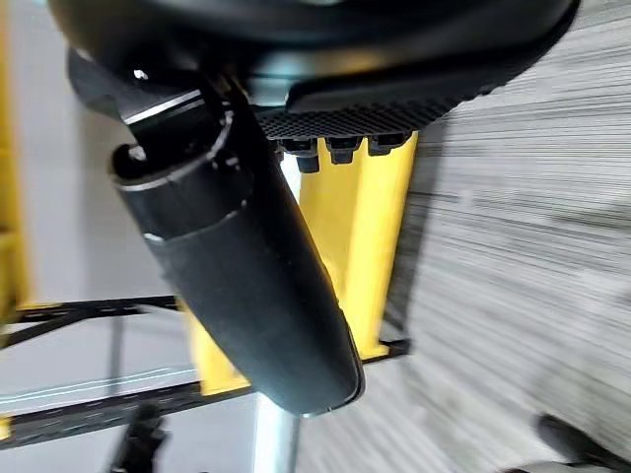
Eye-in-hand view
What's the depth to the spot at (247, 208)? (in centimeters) Approximately 6.1cm.
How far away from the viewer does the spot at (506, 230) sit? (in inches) Approximately 26.2in.
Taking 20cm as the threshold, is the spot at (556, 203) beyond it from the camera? Yes.
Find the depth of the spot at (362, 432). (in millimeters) Approximately 1072mm.
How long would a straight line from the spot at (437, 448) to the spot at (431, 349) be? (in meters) Approximately 0.268m.
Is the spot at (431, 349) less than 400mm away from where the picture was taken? No.
